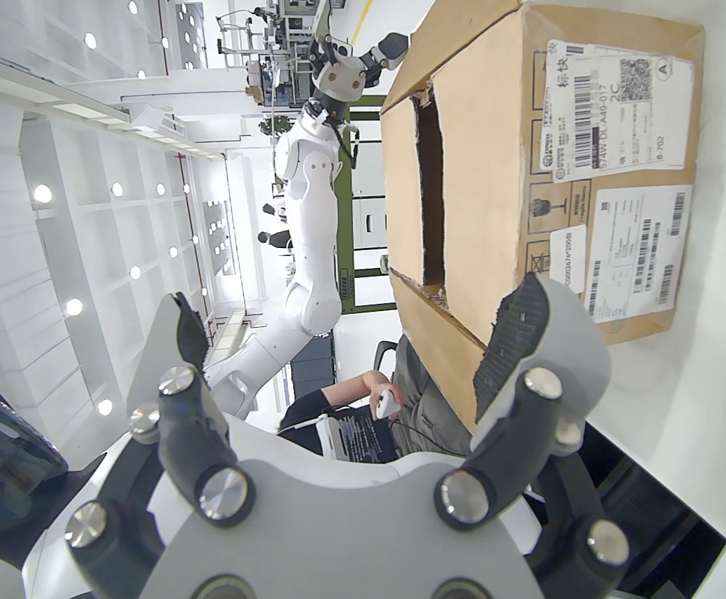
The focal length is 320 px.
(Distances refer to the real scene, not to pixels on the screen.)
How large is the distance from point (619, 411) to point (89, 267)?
6.229 metres

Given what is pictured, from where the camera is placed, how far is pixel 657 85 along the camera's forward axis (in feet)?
0.636

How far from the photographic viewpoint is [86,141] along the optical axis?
456.2 cm

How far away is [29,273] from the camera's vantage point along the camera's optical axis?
385.7cm

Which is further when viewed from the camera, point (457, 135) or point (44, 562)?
point (44, 562)

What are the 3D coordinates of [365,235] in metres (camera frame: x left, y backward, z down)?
(0.002, -2.196, -0.448)

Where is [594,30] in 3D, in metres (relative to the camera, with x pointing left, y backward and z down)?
(-0.144, -0.172, -0.166)

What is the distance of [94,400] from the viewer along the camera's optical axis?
485.5 centimetres

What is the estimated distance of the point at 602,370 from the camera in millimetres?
75

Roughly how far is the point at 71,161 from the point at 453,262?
636.8 centimetres

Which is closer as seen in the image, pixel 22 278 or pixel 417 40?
pixel 417 40

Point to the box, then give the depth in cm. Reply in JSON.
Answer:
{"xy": [475, 138], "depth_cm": 23.1}

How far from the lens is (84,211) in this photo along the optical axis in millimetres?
4514

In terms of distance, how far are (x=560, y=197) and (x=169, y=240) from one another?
772.4cm

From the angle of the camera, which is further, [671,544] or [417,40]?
[671,544]

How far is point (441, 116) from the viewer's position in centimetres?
27.8

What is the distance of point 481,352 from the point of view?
270 mm

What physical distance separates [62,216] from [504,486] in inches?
245.54
